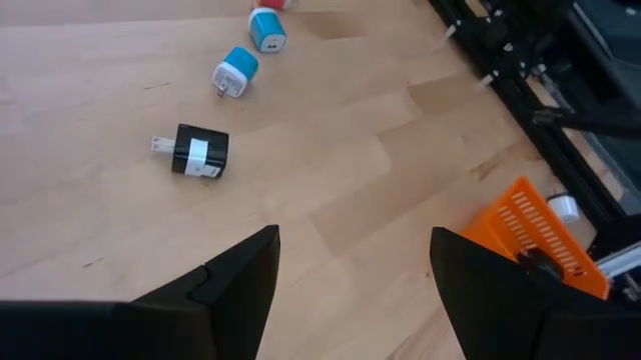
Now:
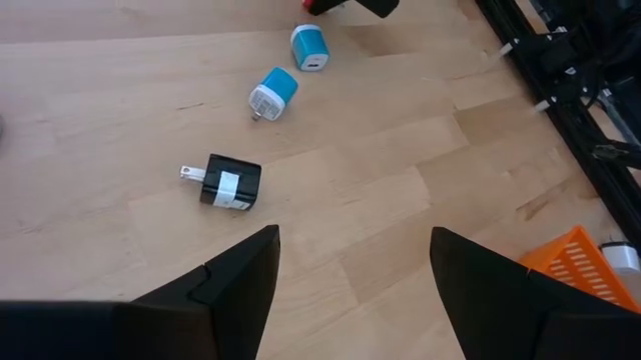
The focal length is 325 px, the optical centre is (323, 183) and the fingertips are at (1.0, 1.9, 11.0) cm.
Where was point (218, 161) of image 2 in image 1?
[187, 131]
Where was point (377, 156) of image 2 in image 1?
[339, 127]
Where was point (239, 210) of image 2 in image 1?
[211, 177]
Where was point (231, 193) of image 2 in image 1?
[202, 159]
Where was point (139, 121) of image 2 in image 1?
[106, 100]
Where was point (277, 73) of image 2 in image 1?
[238, 51]
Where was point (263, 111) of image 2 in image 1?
[227, 87]
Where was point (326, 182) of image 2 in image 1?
[293, 151]
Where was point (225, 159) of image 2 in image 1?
[194, 128]
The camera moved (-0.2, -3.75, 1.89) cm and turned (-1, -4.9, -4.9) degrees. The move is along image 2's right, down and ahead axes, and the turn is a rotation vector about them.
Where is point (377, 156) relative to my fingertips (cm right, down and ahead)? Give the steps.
In image 1: (339, 127)
Lens distortion: small
With the camera's turn undone = (339, 127) rotated by (1, 4.9, 4.9) degrees = (372, 123)
Shift in y = 123 - 156 = -33 px
Pixels from centre = 123 - 183 = -60 px
Depth = (focal length * move down - pixels from centre * move ahead) / shift = (325 * (-3.75) - (-60) * 1.89) / (-33) = (-1218.75 - (-113.4)) / (-33) = -1105.35 / (-33) = 33.5 cm
Right of the camera = (x - centre x) * depth / focal length = (377 - 323) * 33.5 / 325 = 5.6 cm
Down from the camera = (y - centre y) * depth / focal length = (156 - 183) * 33.5 / 325 = -2.8 cm
From the fingertips = (right, down, depth) - fingertips = (5.6, -2.8, 33.5) - (1.0, 1.9, 11.0) = (4.6, -4.7, 22.5) cm
Is that point where the fingertips would close? no
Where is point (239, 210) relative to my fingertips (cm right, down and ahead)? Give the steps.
In image 1: (211, 177)
Lens distortion: small
With the camera's turn undone = (211, 177) rotated by (1, 4.9, 4.9) degrees = (242, 163)
Shift in y = 163 - 210 = -47 px
Pixels from centre = 163 - 183 = -20 px
Depth = (focal length * move down - pixels from centre * move ahead) / shift = (325 * (-3.75) - (-20) * 1.89) / (-47) = (-1218.75 - (-37.8)) / (-47) = -1180.95 / (-47) = 25.1 cm
Right of the camera = (x - centre x) * depth / focal length = (239 - 323) * 25.1 / 325 = -6.5 cm
Down from the camera = (y - centre y) * depth / focal length = (210 - 183) * 25.1 / 325 = 2.1 cm
From the fingertips = (right, down, depth) - fingertips = (-6.5, 2.1, 25.1) - (1.0, 1.9, 11.0) = (-7.5, 0.2, 14.1) cm
Is that point where the fingertips would close? no
